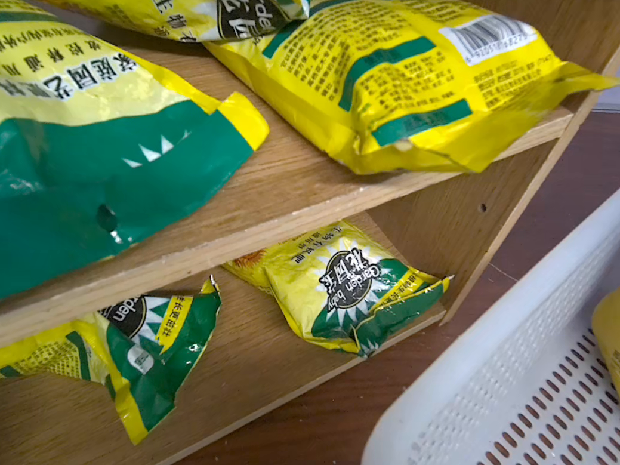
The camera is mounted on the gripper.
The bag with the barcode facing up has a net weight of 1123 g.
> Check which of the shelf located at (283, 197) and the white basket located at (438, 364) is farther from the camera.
white basket
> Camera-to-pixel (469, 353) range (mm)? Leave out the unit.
178
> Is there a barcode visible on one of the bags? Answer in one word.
Yes
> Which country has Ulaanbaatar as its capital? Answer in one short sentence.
Ulaanbaatar is the capital of Mongolia.
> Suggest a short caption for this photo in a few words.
Garden product bags on wooden shelves
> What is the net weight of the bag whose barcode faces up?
1123 g
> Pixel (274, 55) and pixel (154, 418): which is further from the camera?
pixel (154, 418)
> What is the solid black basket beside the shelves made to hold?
The basket beside the shelves is white with holes in it, not solid black, and the photo doesn't show what it is made to hold.
